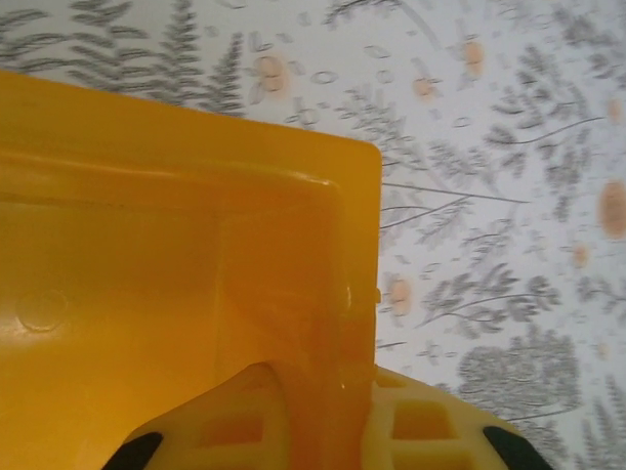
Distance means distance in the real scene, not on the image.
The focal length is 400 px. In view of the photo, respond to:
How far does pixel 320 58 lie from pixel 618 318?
10.34 inches

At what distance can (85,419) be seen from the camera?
0.116m

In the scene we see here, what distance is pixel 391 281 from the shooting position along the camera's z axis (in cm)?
17.9

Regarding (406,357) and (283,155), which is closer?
(283,155)

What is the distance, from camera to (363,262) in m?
0.071

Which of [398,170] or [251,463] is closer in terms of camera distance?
[251,463]

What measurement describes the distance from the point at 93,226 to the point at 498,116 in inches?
7.97

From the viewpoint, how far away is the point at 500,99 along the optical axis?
21.7 centimetres

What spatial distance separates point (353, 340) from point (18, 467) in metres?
0.107

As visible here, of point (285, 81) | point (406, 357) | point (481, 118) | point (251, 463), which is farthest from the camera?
point (481, 118)

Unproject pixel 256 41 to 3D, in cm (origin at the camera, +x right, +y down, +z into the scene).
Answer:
(-2.2, -7.4, 15.3)

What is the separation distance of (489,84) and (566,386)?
0.603ft

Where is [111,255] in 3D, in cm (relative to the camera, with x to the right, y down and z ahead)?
(-5.9, 0.6, 11.7)

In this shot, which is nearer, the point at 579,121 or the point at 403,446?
the point at 403,446

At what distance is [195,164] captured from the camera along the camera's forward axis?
0.062 metres

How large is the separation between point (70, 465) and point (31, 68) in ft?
0.388

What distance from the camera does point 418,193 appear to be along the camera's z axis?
0.187m

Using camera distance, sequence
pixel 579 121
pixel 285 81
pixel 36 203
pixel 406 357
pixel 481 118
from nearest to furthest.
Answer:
pixel 36 203 → pixel 285 81 → pixel 406 357 → pixel 481 118 → pixel 579 121

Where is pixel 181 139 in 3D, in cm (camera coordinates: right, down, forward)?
(-2.0, -1.5, 6.1)

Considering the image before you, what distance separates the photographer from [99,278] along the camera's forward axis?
116 mm

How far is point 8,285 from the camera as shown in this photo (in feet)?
0.350

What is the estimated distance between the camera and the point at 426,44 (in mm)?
193

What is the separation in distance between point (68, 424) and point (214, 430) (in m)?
0.071
